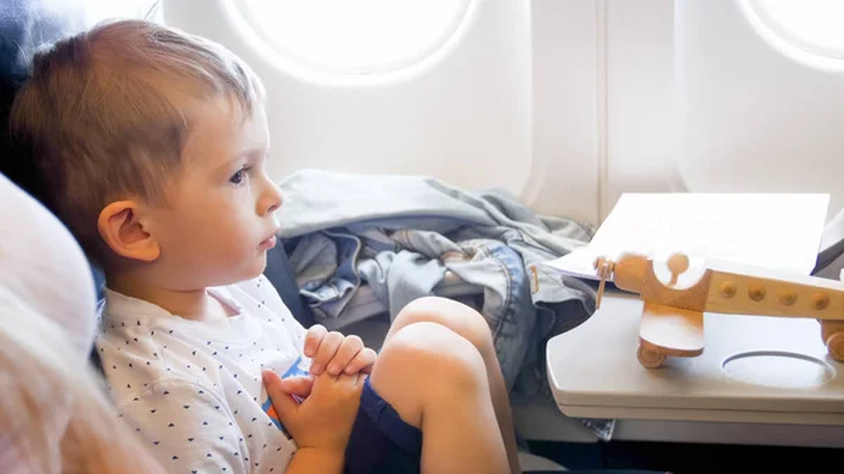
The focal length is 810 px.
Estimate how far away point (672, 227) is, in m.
0.95
